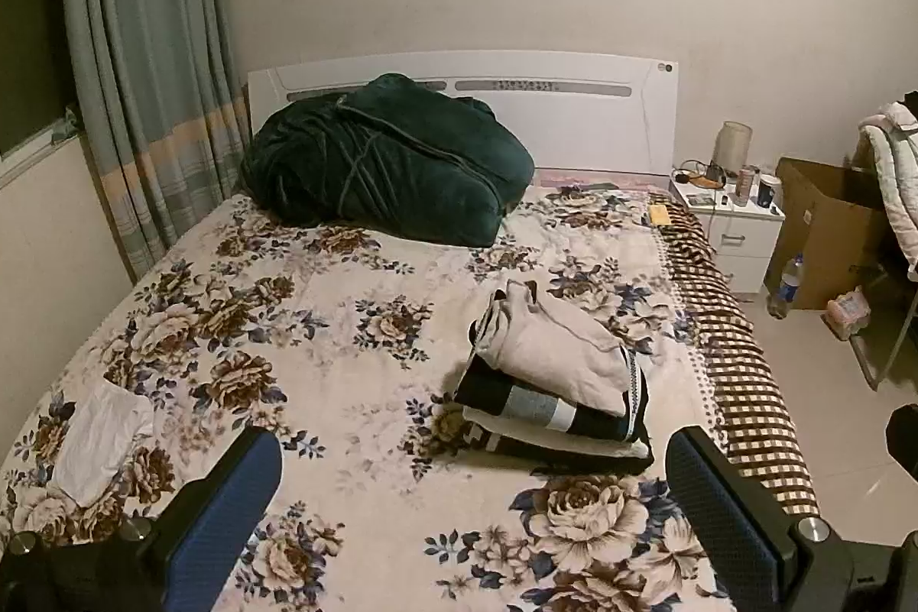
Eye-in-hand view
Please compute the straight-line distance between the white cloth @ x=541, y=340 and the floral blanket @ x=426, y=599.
46.3 centimetres
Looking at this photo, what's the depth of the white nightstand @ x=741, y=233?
178.5 centimetres
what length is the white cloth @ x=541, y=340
27.6 centimetres
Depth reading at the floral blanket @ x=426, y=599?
60.7 centimetres
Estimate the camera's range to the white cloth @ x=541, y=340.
74.2 centimetres
